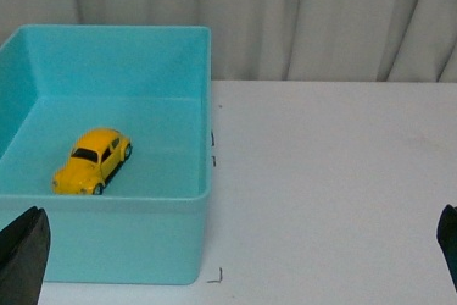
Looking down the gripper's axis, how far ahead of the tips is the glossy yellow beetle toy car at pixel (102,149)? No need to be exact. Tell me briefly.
Approximately 30 cm.
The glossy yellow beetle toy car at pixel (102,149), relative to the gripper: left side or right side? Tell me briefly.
Going by the photo, left.
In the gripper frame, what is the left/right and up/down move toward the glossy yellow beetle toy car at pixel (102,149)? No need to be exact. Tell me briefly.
It's 9 cm to the left and 19 cm down.
